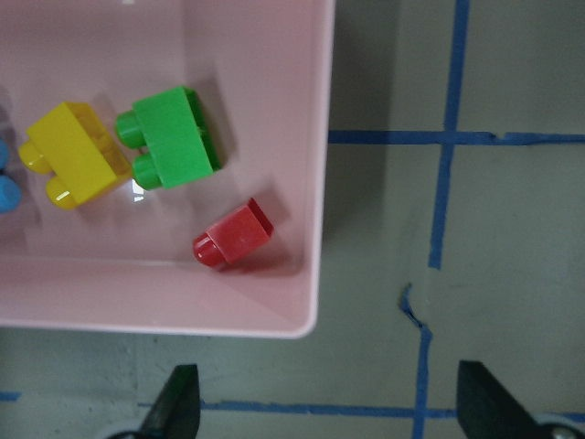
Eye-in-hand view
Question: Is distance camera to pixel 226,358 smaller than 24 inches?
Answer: yep

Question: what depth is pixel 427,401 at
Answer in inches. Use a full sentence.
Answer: The z-distance from the camera to pixel 427,401 is 14.5 inches.

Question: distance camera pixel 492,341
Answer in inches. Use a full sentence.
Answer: Pixel 492,341 is at a depth of 14.0 inches.

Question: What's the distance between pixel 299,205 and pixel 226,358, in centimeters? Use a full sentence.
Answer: In the real scene, pixel 299,205 and pixel 226,358 are separated by 15.1 centimeters, point to point.

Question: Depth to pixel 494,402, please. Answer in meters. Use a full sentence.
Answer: The estimated depth of pixel 494,402 from the camera is 0.118 meters.

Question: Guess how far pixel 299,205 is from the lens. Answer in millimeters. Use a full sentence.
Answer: The distance from the camera to pixel 299,205 is 332 millimeters.

